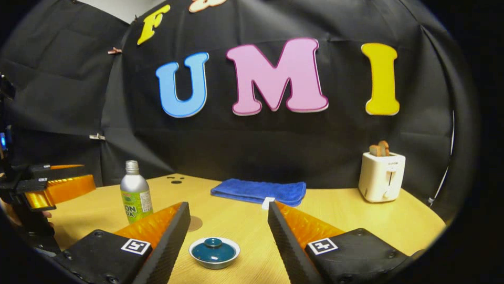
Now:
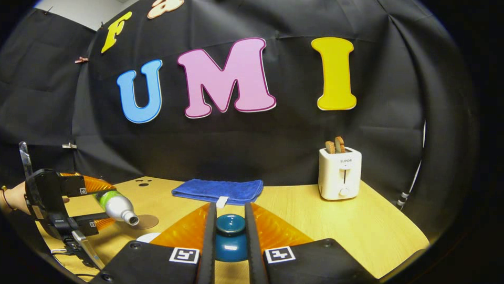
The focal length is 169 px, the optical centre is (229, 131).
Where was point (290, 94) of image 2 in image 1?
[340, 97]
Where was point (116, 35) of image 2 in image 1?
[154, 27]
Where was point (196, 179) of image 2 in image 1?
[234, 178]
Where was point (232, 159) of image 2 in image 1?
[278, 160]
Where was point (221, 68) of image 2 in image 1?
[273, 65]
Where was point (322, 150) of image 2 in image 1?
[366, 153]
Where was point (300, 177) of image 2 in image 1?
[341, 180]
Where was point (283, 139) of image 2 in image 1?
[331, 141]
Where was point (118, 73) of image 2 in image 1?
[157, 65]
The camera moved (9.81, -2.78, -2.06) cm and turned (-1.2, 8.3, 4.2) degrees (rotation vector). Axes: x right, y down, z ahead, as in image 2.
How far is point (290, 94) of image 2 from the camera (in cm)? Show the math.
Same point in image 1: (340, 97)
Lens distortion: too large to triangulate
Estimated depth: about 57.6 cm
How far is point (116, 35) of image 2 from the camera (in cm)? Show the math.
Same point in image 1: (154, 27)
Lens distortion: too large to triangulate
Estimated depth: about 88.5 cm
